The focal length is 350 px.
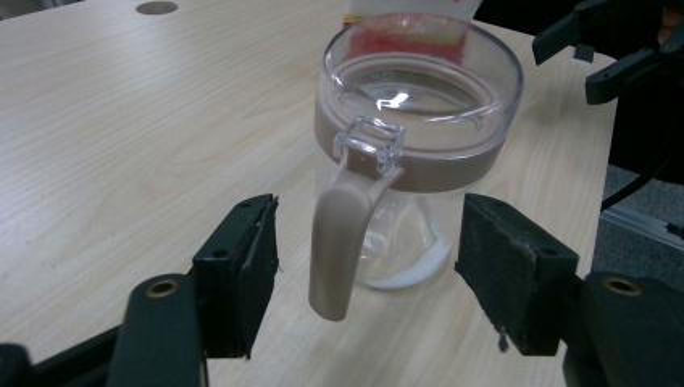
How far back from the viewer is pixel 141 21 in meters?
0.391

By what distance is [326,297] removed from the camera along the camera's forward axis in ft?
0.440

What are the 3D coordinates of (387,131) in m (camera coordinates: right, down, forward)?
(0.015, -0.020, 0.112)

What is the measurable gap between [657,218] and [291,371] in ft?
4.752

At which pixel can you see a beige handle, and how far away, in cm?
[339, 242], 11.2 cm

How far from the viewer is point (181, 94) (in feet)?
0.973

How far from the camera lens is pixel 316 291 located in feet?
0.441

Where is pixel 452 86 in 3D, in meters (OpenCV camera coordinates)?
(0.050, -0.049, 0.159)

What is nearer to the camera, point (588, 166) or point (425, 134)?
point (425, 134)

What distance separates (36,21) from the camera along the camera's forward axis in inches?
14.59

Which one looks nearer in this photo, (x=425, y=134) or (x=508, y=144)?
(x=425, y=134)

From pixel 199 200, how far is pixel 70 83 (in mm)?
192

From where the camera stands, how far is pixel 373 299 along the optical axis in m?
0.181

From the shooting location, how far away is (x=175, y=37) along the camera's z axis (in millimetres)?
371

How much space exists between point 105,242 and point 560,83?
0.422m

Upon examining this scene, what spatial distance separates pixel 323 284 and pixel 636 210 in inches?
56.34

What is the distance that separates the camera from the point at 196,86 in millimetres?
308
